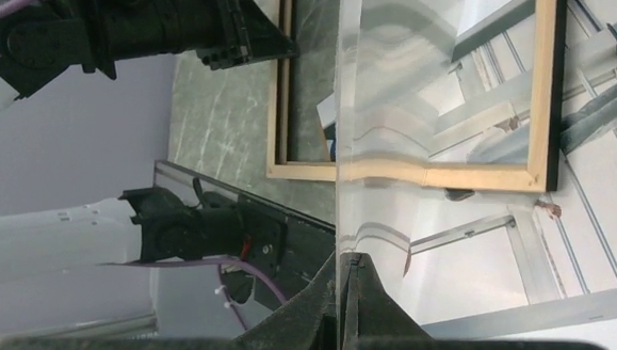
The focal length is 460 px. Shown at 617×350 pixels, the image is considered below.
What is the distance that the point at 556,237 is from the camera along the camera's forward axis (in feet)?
1.026

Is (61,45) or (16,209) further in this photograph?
(16,209)

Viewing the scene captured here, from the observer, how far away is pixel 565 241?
308 millimetres

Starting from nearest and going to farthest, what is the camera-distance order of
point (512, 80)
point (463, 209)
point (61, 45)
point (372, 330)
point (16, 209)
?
1. point (372, 330)
2. point (512, 80)
3. point (463, 209)
4. point (61, 45)
5. point (16, 209)

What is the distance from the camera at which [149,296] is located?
0.907 m

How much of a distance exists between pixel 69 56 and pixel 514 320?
16.47 inches

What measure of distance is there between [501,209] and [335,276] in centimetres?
27.5

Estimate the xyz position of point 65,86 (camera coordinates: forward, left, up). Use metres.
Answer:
(0.761, 0.365, 0.132)

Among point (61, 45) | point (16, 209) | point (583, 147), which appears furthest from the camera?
point (16, 209)

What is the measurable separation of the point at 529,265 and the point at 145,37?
1.268ft

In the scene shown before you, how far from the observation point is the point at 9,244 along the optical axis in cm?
44.4

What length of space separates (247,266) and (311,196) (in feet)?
0.457

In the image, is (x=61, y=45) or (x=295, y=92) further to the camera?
(x=295, y=92)

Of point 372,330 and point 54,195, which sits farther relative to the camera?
point 54,195

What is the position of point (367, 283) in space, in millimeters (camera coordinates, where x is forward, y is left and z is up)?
(108, -14, -26)

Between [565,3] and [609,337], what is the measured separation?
0.768 ft

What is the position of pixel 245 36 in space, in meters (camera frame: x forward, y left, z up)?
(0.491, 0.062, 0.140)

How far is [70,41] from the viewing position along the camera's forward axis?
16.18 inches

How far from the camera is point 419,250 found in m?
0.410

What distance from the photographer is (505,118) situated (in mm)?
348

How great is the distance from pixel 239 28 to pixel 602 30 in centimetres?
33.1

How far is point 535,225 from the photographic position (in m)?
0.326

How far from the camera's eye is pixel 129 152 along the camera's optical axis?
842 mm
